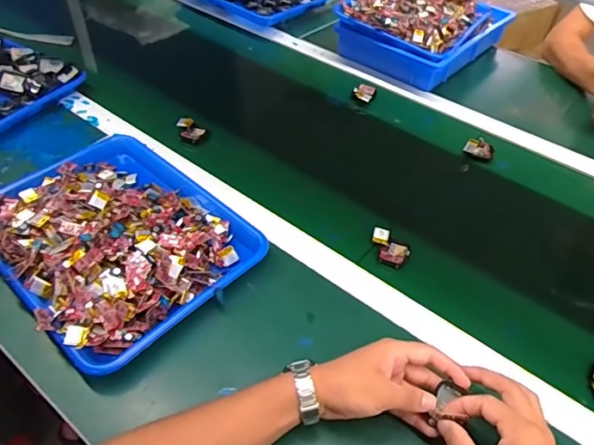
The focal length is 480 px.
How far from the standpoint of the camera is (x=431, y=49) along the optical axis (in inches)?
33.77

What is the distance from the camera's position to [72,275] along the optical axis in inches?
20.66

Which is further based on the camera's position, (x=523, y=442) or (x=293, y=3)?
(x=293, y=3)

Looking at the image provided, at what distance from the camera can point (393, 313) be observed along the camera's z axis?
949 millimetres

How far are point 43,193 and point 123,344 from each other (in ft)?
0.851

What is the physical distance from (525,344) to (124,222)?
0.500 meters

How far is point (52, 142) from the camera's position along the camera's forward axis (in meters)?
0.772

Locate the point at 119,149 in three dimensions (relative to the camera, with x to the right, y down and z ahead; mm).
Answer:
(-262, -107, 719)

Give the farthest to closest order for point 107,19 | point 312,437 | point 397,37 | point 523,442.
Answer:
point 107,19 > point 397,37 > point 312,437 > point 523,442

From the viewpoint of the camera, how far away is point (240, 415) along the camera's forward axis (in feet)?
1.351

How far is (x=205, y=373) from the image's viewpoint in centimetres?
50.2

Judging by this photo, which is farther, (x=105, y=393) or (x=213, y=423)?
(x=105, y=393)

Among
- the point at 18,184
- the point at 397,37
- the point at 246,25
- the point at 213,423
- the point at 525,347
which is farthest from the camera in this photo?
the point at 246,25

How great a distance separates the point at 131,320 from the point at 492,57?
94.8 cm

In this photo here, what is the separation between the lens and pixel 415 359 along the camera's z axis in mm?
445

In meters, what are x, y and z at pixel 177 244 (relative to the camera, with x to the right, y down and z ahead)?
(-0.139, 0.026, 0.563)

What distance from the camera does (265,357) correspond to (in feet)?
1.686

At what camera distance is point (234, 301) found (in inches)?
21.48

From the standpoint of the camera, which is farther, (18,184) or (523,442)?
(18,184)

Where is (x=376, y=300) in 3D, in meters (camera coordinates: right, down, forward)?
(0.155, 0.152, 0.934)

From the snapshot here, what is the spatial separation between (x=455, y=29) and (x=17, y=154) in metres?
0.774

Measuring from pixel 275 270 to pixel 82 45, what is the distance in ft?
4.325

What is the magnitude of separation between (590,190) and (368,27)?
478 mm
